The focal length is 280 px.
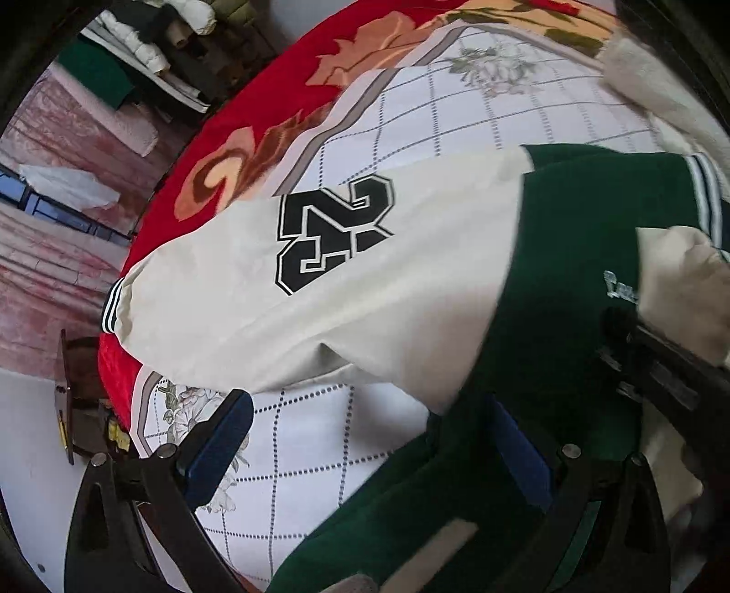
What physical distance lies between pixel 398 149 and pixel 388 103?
8.0cm

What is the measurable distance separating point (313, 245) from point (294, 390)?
0.110m

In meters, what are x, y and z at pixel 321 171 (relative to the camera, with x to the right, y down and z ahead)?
(-0.041, -0.126, 0.242)

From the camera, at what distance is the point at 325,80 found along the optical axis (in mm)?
296

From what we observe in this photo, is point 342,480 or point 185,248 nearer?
point 342,480

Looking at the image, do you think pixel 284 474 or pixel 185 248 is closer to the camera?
pixel 284 474

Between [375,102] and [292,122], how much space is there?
105mm

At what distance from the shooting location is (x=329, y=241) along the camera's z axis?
0.209m

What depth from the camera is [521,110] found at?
0.193m

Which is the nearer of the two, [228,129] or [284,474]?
[284,474]

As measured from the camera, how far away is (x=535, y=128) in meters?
0.185

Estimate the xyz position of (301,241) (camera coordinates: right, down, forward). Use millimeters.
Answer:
(-50, -50, 216)

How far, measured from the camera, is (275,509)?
6.53 inches

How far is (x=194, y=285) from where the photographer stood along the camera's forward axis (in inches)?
9.33

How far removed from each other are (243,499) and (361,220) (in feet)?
0.802

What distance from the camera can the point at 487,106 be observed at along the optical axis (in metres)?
0.205

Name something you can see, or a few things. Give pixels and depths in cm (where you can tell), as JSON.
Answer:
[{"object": "green varsity jacket", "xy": [570, 237]}, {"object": "bedspread", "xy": [456, 114], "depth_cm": 21.3}, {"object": "striped cuff", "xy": [112, 306]}]

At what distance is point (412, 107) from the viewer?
0.231 m
